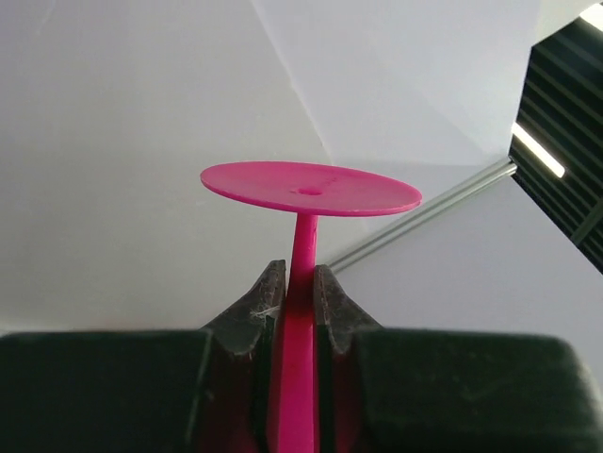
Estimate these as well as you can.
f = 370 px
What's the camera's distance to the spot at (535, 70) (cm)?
227.0
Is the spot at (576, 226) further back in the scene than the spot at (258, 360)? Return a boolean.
True
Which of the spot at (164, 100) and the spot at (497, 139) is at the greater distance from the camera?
spot at (497, 139)
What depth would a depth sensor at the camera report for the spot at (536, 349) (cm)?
3.4
